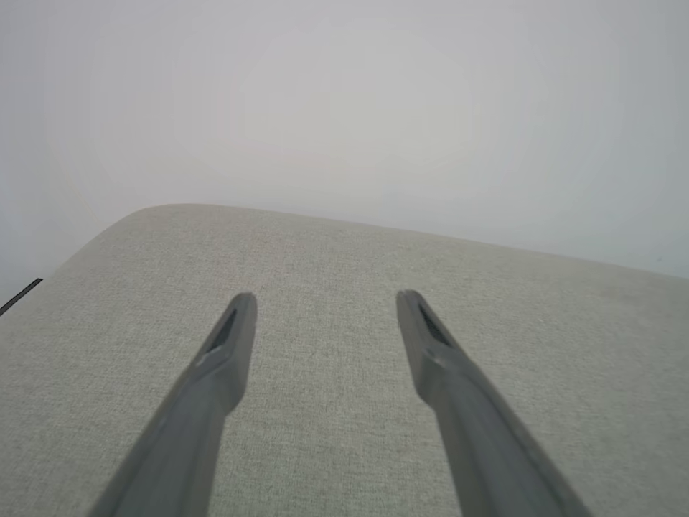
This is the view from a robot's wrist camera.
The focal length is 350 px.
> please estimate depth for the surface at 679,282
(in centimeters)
44.8 cm
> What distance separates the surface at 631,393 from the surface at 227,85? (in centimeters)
60.4 cm
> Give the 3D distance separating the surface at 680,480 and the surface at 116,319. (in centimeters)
40.6 cm
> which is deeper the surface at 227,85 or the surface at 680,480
The surface at 227,85
